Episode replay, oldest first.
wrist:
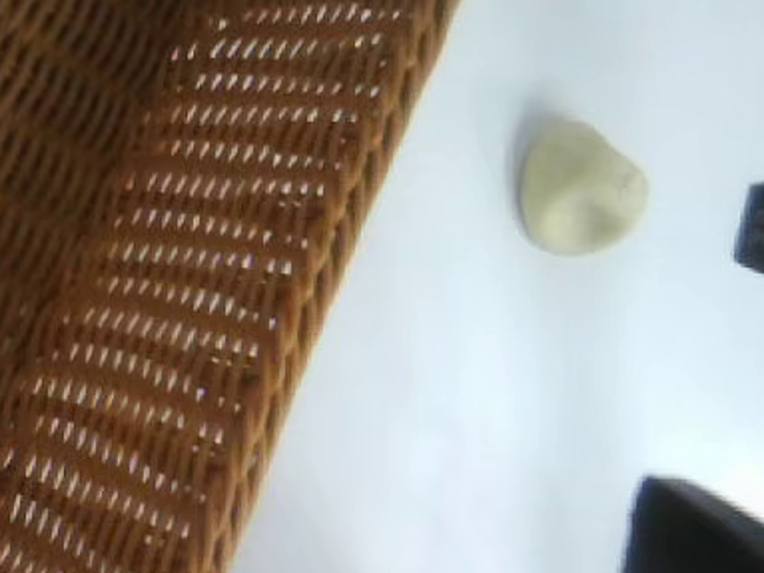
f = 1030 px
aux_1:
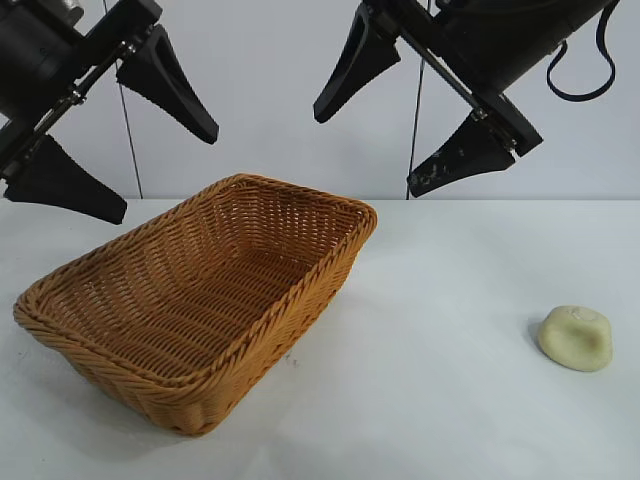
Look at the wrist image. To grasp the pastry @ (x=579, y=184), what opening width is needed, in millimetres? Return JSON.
{"answer_mm": 56}
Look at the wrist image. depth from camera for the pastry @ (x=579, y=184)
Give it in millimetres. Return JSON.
{"answer_mm": 435}
